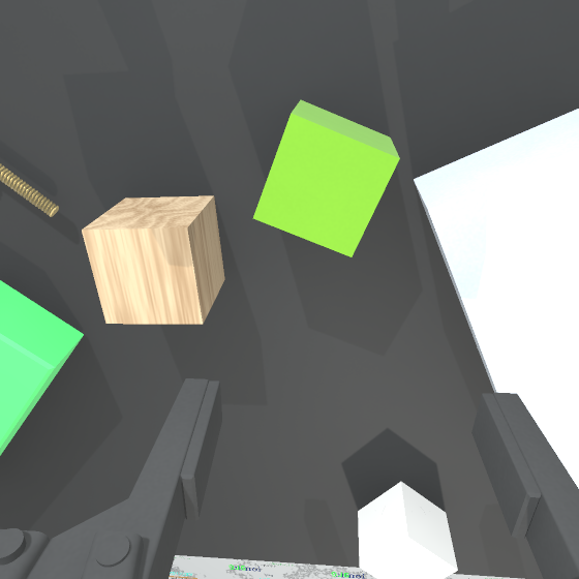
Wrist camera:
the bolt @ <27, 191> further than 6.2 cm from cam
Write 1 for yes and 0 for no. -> 1
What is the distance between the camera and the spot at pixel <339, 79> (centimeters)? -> 12.0 cm
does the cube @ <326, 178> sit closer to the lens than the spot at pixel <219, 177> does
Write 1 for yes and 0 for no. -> 1
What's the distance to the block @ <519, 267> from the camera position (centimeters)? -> 11.0 cm
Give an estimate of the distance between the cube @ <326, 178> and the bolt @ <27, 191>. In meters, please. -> 0.086 m
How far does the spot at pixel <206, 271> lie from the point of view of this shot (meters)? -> 0.129 m
